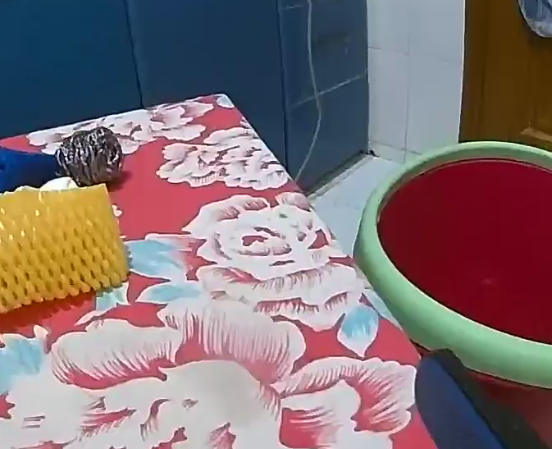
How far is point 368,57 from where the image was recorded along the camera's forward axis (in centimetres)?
139.1

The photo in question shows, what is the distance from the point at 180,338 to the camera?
22.7 centimetres

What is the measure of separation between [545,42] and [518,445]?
1212mm

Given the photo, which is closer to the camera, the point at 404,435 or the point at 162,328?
the point at 404,435

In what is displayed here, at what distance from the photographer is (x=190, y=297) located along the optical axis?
0.25m

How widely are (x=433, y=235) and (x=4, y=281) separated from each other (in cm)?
33.8

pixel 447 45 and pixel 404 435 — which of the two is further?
pixel 447 45

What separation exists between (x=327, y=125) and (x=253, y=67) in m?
0.35

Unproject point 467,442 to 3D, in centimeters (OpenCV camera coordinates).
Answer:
(3.8, 4.1, 8.6)

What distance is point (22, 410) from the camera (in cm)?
18.9

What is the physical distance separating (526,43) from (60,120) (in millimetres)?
1037

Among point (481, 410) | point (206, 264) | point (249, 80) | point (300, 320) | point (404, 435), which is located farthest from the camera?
point (249, 80)

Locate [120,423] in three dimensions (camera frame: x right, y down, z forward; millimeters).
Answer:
(-61, 82, 186)

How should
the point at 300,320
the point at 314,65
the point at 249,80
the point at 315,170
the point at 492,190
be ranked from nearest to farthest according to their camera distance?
1. the point at 300,320
2. the point at 492,190
3. the point at 249,80
4. the point at 314,65
5. the point at 315,170

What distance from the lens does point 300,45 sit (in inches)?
44.40

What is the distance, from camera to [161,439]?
7.12 inches

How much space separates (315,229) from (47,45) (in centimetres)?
59.1

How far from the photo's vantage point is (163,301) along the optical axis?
0.25m

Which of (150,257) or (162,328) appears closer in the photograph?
(162,328)

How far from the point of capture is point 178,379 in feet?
0.68

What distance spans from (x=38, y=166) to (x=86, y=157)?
0.04m

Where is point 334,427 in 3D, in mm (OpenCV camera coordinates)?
(24, 78, 184)

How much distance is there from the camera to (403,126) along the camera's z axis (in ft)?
4.71
